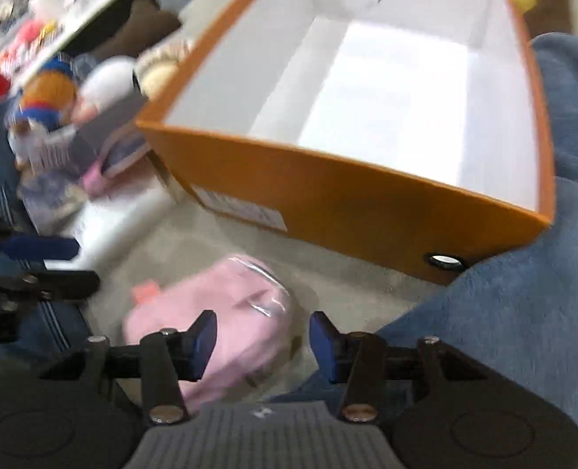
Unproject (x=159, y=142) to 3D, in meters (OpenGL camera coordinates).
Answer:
(-0.073, 0.053, -0.172)

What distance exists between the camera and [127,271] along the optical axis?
10.74 inches

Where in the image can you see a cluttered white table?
[6,45]

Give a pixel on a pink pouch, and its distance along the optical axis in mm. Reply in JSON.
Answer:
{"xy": [226, 308], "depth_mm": 199}

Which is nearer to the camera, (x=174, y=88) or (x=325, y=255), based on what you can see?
(x=174, y=88)

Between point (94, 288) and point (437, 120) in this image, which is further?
point (437, 120)

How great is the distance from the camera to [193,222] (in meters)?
0.276

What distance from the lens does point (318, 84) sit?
11.88 inches

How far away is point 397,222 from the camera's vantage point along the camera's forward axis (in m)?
0.156

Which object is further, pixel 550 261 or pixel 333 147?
pixel 333 147

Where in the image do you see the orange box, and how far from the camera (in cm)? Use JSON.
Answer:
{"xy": [336, 194], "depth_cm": 15.4}

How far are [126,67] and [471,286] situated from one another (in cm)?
38.2

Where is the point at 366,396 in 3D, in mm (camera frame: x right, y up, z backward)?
(17, -34, -63)

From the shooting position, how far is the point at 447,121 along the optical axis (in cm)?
26.4

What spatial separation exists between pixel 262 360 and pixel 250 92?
8.46 inches

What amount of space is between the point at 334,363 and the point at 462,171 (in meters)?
0.221

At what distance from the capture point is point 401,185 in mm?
126

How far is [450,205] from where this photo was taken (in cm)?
12.2

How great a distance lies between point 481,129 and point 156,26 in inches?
19.29

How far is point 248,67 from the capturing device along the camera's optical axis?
9.72 inches
